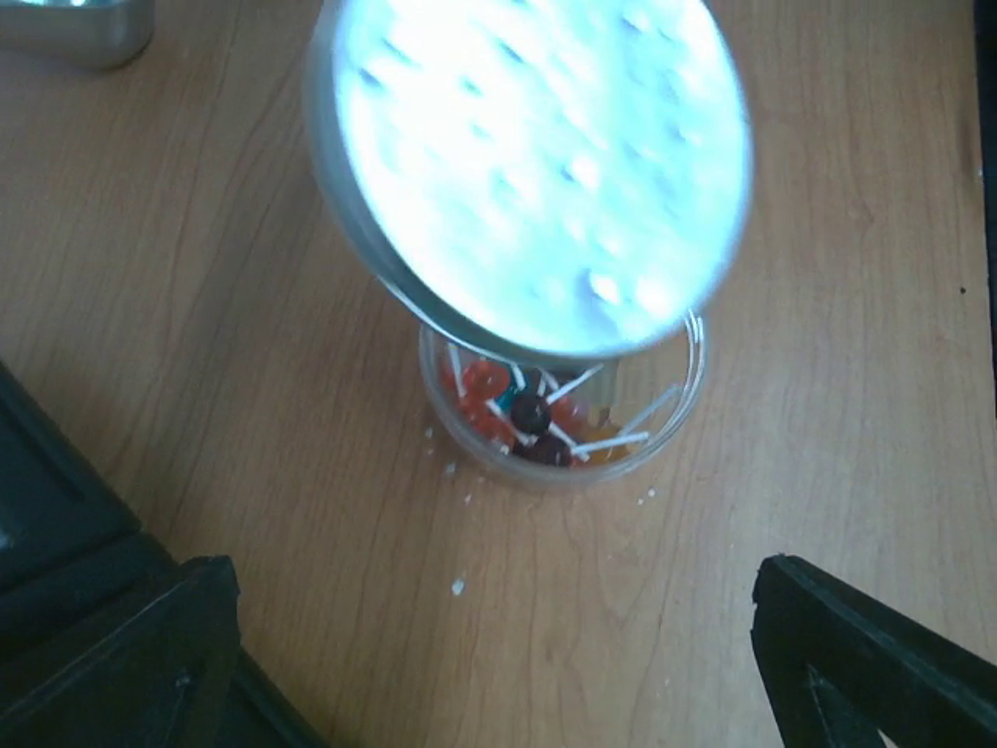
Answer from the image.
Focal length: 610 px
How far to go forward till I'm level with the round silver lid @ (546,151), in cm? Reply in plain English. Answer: The remaining forward travel before the fingers are even with the round silver lid @ (546,151) is 4.1 centimeters.
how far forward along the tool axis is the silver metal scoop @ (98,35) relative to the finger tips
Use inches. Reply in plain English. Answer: Moving straight along its axis, the tool tip reaches the level of the silver metal scoop @ (98,35) after 8.8 inches.
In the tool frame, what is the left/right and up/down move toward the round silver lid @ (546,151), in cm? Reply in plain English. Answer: In gripper coordinates, pointing the fingers straight at the round silver lid @ (546,151) calls for a shift of 0.8 centimeters to the right and 6.2 centimeters up.
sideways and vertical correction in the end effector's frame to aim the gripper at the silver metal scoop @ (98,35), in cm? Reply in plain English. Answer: The in-plane displacement from the gripper axis to the silver metal scoop @ (98,35) amounts to 17.2 centimeters to the left and 9.6 centimeters up.
